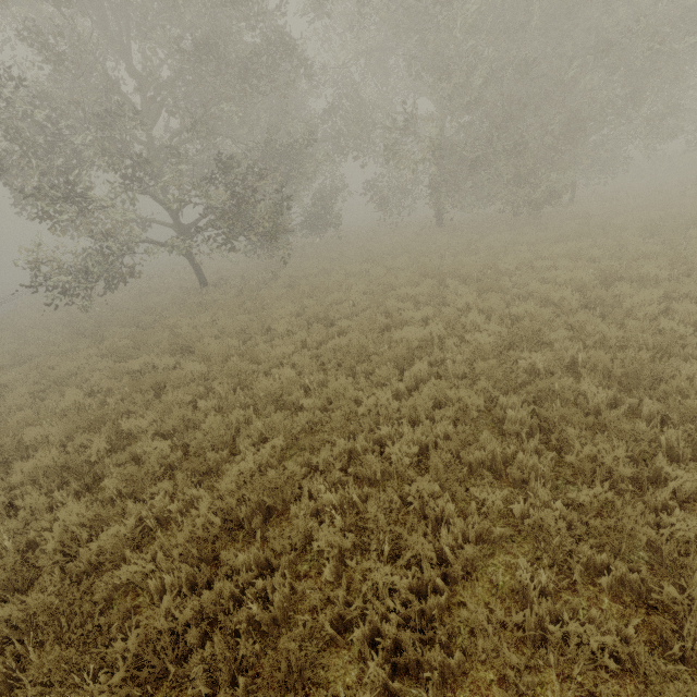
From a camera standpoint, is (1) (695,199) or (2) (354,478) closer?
(2) (354,478)

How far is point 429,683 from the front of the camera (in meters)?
2.49

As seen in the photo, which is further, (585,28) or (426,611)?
(585,28)

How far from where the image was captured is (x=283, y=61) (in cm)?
1338

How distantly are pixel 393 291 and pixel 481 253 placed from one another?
4.12m

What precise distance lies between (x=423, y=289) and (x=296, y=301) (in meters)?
4.55

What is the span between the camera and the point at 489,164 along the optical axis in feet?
53.7

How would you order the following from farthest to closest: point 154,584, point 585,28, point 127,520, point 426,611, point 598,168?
point 598,168 → point 585,28 → point 127,520 → point 154,584 → point 426,611

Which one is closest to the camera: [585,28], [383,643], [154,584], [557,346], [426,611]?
[383,643]

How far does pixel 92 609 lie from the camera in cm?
359

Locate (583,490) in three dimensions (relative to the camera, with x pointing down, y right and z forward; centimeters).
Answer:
(145, 240, 356)

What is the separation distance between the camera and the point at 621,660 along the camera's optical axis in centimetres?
259

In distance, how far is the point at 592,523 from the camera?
10.8ft

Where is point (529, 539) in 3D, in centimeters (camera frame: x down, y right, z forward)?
(199, 189, 363)

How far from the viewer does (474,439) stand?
187 inches

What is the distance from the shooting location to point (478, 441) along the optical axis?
5047 millimetres

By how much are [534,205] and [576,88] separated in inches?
170

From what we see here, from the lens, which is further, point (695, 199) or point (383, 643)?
point (695, 199)

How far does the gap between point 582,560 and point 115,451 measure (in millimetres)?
7159

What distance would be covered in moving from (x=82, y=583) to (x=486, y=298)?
926 centimetres

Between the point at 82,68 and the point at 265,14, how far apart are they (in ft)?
26.0

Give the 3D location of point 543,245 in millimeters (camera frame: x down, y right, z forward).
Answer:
(-3641, 6915, 12328)

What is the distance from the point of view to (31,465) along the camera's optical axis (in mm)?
5586
